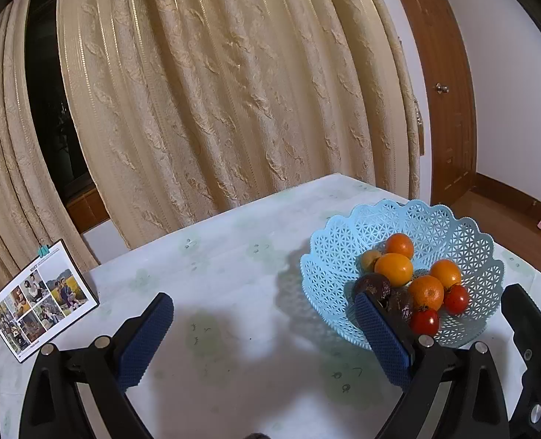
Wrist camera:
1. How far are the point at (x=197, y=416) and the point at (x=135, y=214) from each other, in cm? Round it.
They're about 62 centimetres apart.
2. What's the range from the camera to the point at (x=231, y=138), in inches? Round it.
About 27 inches.
